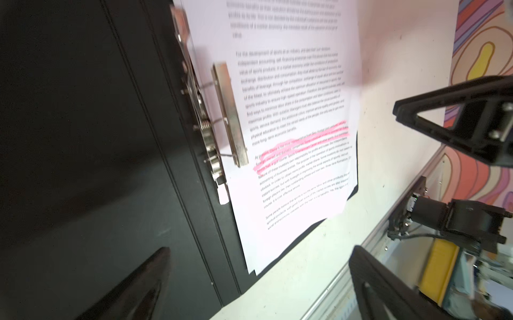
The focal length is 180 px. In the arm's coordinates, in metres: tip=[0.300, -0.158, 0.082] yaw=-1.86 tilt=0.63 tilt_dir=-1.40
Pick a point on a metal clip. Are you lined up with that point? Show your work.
Metal clip: pixel (230, 113)
Where the gripper would land if it went straight down: (209, 205)
Error right in the image ≈ 0.011 m
Error up in the image ≈ 0.072 m
Image right, in the arm's axes = (cos(yaw), sin(yaw)) = (cos(-1.86), sin(-1.86)) = (-0.285, -0.958)
Image up, in the arm's axes = (-sin(yaw), cos(yaw)) = (0.958, -0.285)
Move = error right × image right + error up × image up = 0.011 × (-0.285, -0.958) + 0.072 × (0.958, -0.285) = (0.066, -0.031) m
New position = tip + move = (0.300, -0.158) + (0.066, -0.031) = (0.366, -0.189) m
Length of the move = √(0.066² + (-0.031)²) = 0.073 m
Lined up (within 0.02 m)? 0.073 ≥ 0.02, so no
